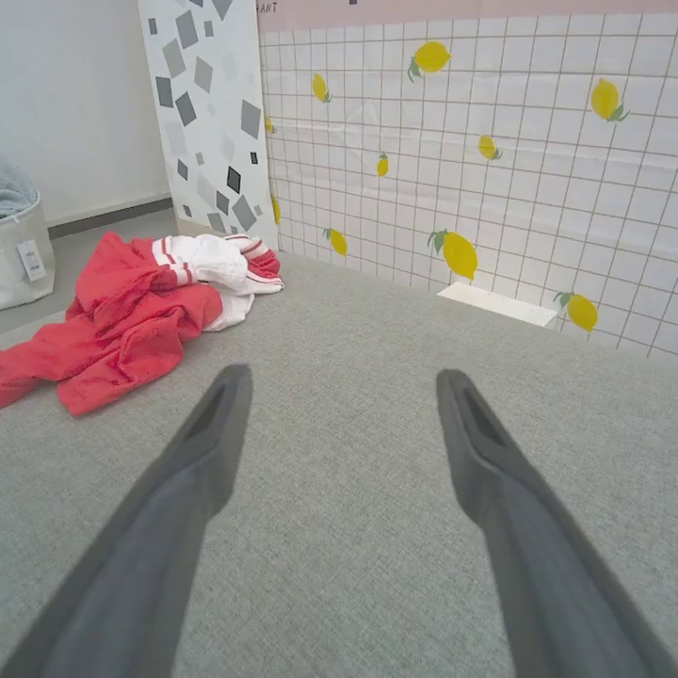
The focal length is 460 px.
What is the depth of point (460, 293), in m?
0.957
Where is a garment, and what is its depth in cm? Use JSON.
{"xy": [140, 309], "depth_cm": 35.5}
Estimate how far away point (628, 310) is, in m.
0.799
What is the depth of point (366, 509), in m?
0.232
